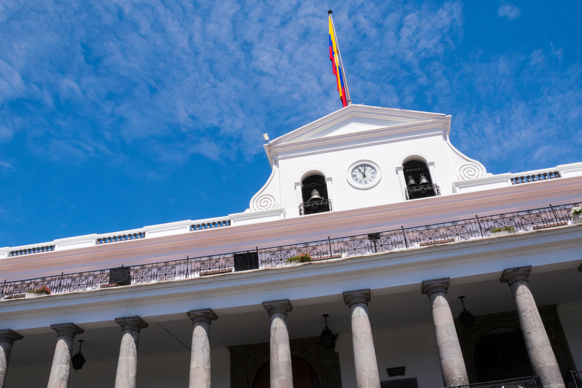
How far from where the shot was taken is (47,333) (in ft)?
52.9

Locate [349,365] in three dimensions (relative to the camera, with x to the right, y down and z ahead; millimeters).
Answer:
(2145, 6262, 17531)

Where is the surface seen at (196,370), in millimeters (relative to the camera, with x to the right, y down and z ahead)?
(-2689, 5016, 13695)

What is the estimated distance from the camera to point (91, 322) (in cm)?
1516

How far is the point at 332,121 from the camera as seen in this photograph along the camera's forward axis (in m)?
21.9

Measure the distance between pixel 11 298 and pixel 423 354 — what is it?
14362mm

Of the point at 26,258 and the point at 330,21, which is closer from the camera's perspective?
the point at 26,258

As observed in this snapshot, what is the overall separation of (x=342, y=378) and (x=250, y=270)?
588cm

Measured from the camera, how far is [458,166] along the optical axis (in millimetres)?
20125

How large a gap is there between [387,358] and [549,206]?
7.54 meters

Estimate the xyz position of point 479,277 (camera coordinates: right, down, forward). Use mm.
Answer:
(5574, 2476, 14195)

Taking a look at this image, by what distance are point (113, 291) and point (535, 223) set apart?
45.9ft

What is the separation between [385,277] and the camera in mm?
14461

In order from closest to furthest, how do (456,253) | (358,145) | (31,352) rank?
(456,253) < (31,352) < (358,145)

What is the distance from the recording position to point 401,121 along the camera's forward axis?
21328 millimetres

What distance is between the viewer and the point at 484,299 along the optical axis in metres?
16.3

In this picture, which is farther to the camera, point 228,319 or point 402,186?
point 402,186

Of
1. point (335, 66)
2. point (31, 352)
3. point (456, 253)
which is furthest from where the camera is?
point (335, 66)

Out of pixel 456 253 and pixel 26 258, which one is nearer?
pixel 456 253

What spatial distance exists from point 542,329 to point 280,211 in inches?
411

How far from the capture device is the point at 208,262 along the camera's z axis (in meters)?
17.8

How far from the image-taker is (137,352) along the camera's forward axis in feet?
47.6

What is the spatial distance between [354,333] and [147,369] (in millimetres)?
9522
